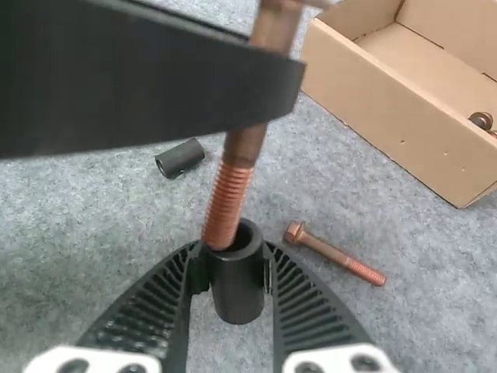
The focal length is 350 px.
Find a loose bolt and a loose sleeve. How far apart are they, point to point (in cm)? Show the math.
Loose bolt: at (333, 252), depth ≈ 24.3 cm
Loose sleeve: at (178, 158), depth ≈ 26.5 cm
Gap in the image plane ≈ 12.8 cm
Depth gap = 26.5 - 24.3 = 2.2 cm
Total distance = √(gap in the image plane² + depth gap²) = √(12.8² + 2.2²) = 13.0 cm
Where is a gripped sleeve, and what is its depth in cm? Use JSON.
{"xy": [233, 280], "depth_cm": 11.9}
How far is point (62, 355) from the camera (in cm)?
7.2
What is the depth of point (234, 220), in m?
0.117
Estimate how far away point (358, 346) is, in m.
0.079
